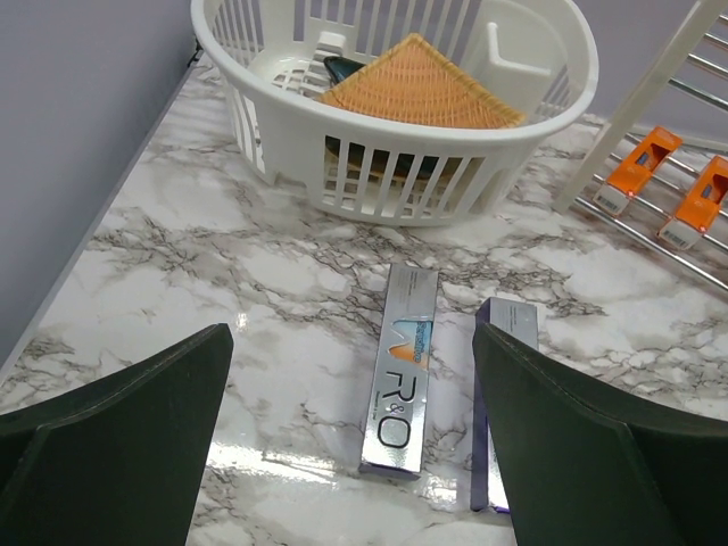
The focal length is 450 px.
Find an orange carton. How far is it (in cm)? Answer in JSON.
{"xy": [630, 176], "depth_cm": 51.0}
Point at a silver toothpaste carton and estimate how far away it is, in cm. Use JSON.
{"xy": [398, 403], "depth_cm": 36.0}
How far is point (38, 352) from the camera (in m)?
0.382
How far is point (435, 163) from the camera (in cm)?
40.8
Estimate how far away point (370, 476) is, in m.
0.367
